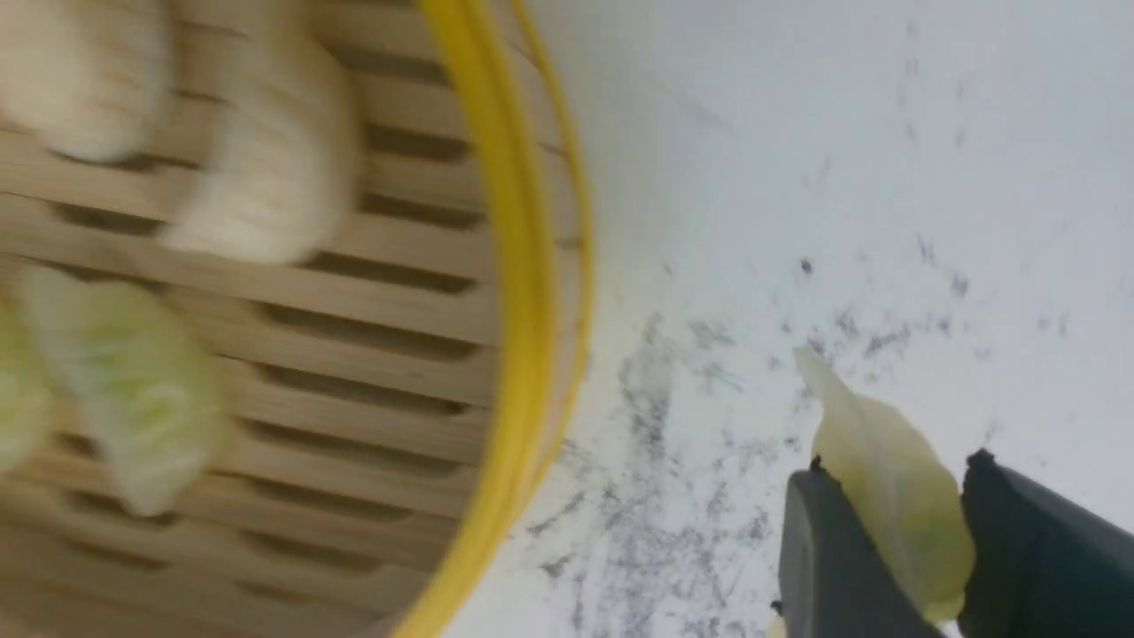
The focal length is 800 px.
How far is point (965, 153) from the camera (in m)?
0.177
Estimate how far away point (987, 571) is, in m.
0.100
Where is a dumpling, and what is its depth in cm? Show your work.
Position in the image: (269, 205)
Edge pixels: (243, 259), (328, 52)
Apparent size = sqrt((328 - 243)^2 + (259 - 52)^2) = 224 px
Physical size: about 4.6 cm
Distance = focal length * physical size / apparent size = 800 * 4.6 / 224 = 16.4 cm
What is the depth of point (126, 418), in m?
0.178
